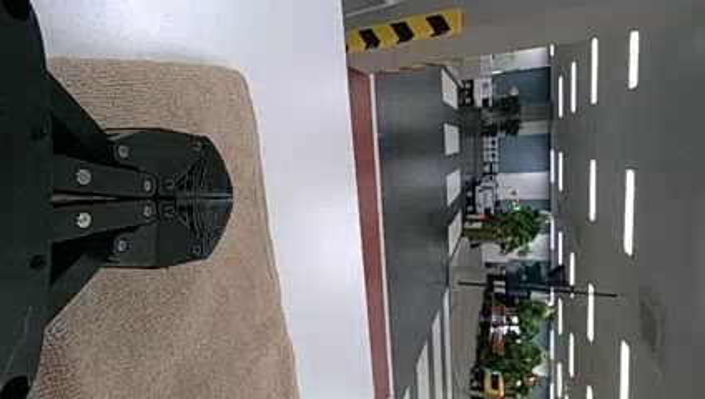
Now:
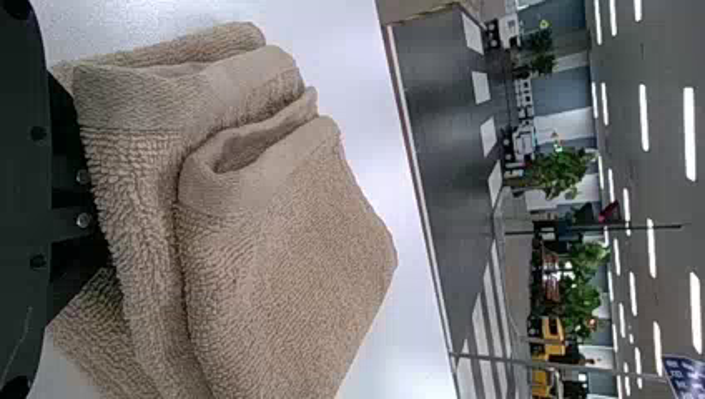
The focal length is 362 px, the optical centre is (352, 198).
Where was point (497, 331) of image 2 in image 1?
[441, 382]
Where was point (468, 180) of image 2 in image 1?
[429, 227]
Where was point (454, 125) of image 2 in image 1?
[422, 173]
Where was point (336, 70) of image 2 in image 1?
[294, 160]
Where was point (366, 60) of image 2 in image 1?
[326, 147]
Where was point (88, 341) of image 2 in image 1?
out of view
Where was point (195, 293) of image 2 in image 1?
out of view
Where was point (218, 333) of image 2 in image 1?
out of view
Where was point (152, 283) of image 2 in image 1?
out of view
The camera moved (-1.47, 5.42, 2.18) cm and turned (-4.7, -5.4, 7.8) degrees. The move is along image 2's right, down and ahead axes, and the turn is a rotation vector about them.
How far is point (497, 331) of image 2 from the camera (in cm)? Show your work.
Match in image 1: (441, 382)
Lens distortion: small
With the camera's turn undone = (441, 382) rotated by (4.7, 5.4, -7.8) degrees = (496, 335)
Shift in y = 335 - 331 = 4 px, too small to triangulate
Depth ~ 485.6 cm
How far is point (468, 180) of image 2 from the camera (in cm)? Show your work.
Match in image 1: (429, 227)
Lens distortion: small
With the camera's turn undone = (429, 227) rotated by (4.7, 5.4, -7.8) degrees = (467, 184)
Shift in y = 184 - 180 = 4 px, too small to triangulate
Depth ~ 431.4 cm
